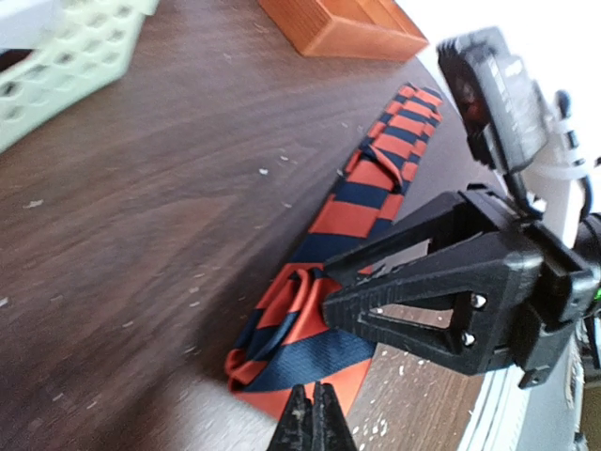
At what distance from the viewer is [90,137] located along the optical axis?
0.13 metres

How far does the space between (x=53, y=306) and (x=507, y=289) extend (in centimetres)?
18.0

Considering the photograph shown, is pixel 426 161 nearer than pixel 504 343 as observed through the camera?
No

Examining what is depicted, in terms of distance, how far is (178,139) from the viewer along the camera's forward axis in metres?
0.16

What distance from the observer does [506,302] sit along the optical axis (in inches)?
3.99

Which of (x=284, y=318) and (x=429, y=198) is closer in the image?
(x=284, y=318)

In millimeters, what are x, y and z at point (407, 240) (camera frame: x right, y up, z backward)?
(46, -3, -145)

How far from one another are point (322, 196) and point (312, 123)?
2.55 inches

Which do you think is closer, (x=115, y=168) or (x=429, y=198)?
(x=115, y=168)

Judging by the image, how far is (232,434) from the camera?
0.13m

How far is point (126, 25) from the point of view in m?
0.11

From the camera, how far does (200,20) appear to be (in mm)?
204

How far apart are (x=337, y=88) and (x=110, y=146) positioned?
0.690 ft

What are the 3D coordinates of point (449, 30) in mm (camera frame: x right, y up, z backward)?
(261, 381, -466)

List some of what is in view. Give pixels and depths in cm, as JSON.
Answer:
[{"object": "orange compartment tray", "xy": [347, 23], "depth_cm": 24.1}, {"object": "striped necktie", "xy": [300, 310], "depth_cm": 13.1}]

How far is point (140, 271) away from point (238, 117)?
117 millimetres

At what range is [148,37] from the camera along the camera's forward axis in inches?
6.72

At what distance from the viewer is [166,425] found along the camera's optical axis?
0.11 m
